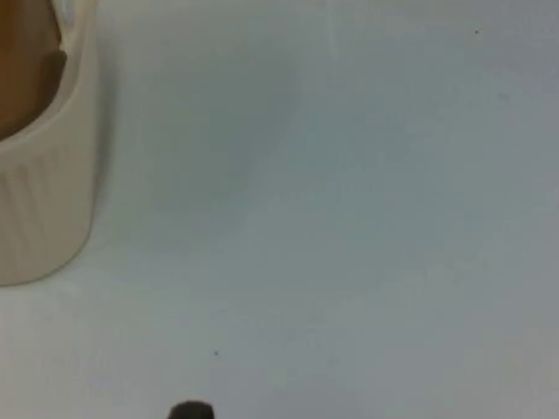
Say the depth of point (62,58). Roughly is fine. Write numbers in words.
Four hundred forty-four millimetres
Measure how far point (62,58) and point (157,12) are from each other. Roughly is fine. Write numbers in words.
Two hundred eighty-seven millimetres
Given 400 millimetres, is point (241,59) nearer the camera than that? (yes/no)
No
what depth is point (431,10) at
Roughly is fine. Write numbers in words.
Seven hundred twenty-three millimetres
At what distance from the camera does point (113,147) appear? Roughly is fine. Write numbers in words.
Five hundred eighty-two millimetres
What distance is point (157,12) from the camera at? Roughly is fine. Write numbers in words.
Seven hundred fourteen millimetres
